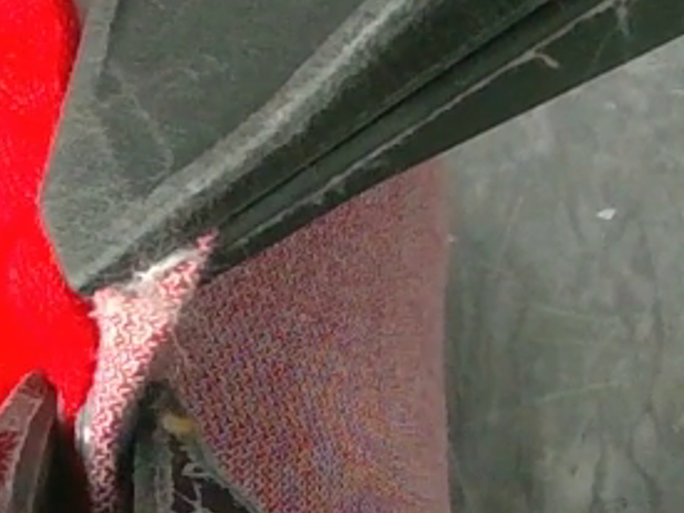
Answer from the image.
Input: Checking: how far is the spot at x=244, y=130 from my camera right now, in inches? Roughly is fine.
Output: approx. 4 inches
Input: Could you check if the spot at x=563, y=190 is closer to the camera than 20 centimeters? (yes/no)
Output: no
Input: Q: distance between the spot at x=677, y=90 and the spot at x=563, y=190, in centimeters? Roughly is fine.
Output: approx. 5 centimeters
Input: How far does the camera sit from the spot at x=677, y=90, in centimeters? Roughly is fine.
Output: approx. 42 centimeters
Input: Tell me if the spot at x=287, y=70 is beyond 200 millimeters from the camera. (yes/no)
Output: no
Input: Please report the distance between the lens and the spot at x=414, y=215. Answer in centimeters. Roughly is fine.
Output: approx. 16 centimeters
